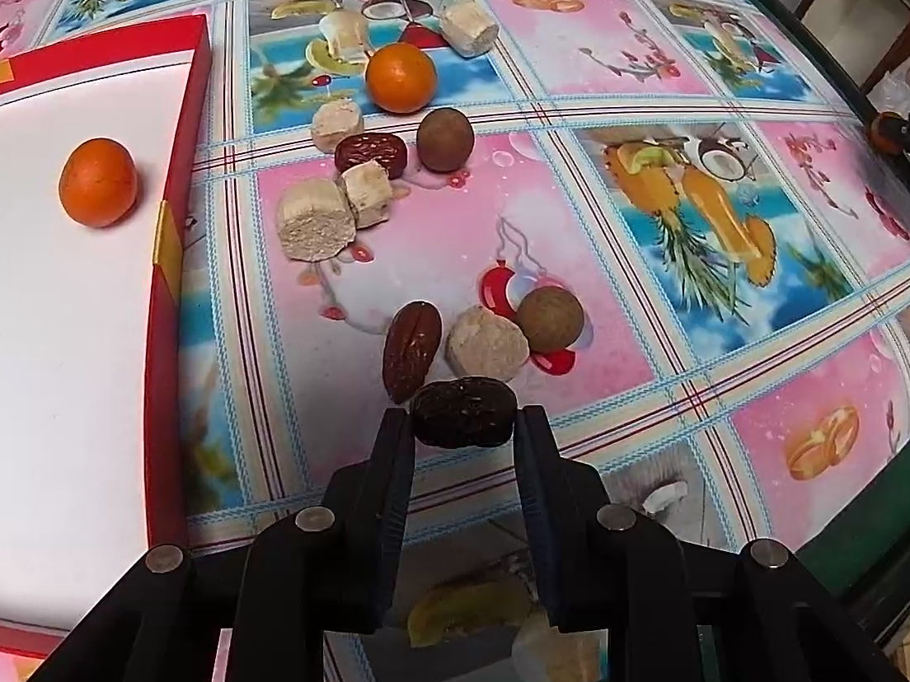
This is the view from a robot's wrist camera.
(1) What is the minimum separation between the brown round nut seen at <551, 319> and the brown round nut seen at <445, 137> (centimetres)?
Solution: 6.2
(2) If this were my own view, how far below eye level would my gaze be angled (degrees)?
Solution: 66
